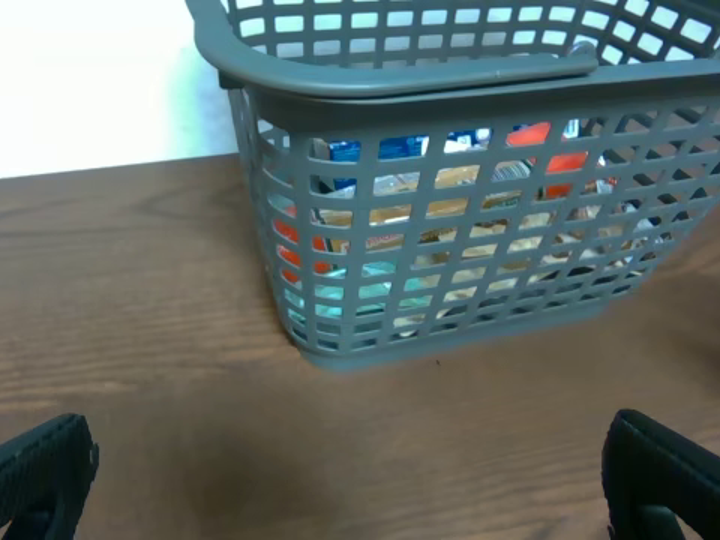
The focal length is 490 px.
the spot at pixel [188, 158] vs the spot at pixel [210, 350], which is further away spot at pixel [188, 158]
what is distance of the spot at pixel [503, 470] to the camera
Give it in m. No need to be exact. Digits only. 0.38
Estimate the camera's range to the spot at pixel [552, 512]. Give it in m. No need to be exact. Digits only. 0.36
Along the viewing direction, how far away is the spot at pixel [714, 60]? Give it in m. No need to be exact. Digits only. 0.27
